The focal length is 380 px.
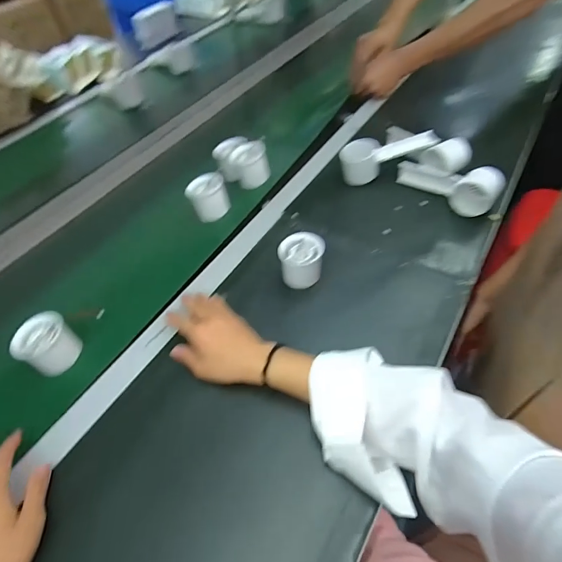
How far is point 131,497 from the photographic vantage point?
1.251ft

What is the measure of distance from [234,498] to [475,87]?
4.314ft

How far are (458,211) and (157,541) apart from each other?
589mm

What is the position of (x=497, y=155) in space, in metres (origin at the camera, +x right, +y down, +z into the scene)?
(0.436, -0.253, 0.758)

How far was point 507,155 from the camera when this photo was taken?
74.5cm

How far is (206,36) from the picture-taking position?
1.333 metres

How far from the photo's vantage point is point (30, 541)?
0.339m

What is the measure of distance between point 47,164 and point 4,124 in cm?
15.1

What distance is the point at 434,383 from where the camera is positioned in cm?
34.4

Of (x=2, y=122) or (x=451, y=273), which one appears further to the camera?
(x=2, y=122)

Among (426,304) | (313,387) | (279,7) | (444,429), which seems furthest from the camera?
(279,7)

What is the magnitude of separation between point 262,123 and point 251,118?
44 mm

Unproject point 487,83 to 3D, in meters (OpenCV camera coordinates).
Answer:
(0.645, -0.616, 1.173)

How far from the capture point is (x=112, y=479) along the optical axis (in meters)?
0.385

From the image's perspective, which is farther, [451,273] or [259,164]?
[259,164]

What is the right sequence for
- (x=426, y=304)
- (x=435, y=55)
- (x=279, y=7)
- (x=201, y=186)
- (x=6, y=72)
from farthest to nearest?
(x=279, y=7)
(x=6, y=72)
(x=435, y=55)
(x=201, y=186)
(x=426, y=304)

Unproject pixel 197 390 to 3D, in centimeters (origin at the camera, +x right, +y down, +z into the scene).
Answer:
(-9.9, 12.9, 44.2)

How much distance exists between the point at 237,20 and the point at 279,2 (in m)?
0.171

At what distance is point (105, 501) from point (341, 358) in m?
0.275

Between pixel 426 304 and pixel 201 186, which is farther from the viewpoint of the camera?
pixel 201 186

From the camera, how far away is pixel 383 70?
2.645 ft

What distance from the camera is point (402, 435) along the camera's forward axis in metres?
0.337

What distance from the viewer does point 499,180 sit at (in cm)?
56.0
